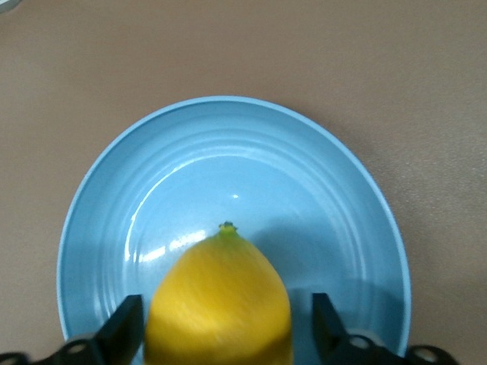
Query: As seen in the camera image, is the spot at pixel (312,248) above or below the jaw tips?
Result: above
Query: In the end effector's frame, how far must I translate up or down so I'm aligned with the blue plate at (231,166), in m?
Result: 0.067 m up
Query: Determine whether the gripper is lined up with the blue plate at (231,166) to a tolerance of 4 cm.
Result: no
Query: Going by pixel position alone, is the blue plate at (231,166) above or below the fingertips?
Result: above
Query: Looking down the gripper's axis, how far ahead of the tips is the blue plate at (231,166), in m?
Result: 0.032 m
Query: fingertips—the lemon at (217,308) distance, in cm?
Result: 5.1 cm
